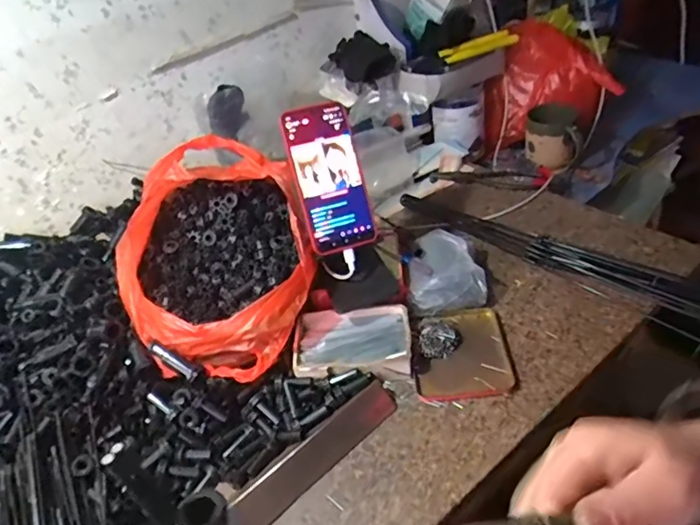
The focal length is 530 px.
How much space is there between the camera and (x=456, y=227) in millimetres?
772

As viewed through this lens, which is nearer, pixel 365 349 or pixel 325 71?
pixel 365 349

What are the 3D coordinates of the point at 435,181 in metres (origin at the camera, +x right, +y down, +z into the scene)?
(0.142, -0.134, 0.870)

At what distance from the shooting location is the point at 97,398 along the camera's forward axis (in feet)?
1.831

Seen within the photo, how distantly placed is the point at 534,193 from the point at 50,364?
2.285ft

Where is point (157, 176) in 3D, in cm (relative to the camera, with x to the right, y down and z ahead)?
(-22.8, -10.2, 62.7)

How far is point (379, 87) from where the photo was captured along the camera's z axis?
0.891m

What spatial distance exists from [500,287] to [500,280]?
13mm

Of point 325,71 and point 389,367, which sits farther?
point 325,71

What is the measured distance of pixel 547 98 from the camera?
3.037 feet

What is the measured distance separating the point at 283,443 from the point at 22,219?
20.97 inches

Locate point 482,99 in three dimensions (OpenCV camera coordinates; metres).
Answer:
(0.241, -0.297, 0.957)

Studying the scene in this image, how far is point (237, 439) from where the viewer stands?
535mm

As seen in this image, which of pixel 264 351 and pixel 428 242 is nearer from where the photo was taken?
pixel 264 351

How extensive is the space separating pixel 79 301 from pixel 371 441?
0.393 metres

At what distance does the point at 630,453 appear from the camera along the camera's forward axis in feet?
0.815

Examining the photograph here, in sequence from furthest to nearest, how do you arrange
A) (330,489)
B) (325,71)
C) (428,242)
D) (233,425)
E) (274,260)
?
(325,71)
(428,242)
(274,260)
(233,425)
(330,489)

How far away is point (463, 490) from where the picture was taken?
18.51 inches

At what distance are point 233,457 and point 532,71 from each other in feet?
2.688

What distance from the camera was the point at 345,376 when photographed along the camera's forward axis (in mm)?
556

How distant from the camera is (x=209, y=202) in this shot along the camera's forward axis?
662 millimetres

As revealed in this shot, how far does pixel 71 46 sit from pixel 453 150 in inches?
23.47

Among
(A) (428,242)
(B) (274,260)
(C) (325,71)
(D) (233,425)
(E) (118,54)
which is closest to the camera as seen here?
(D) (233,425)
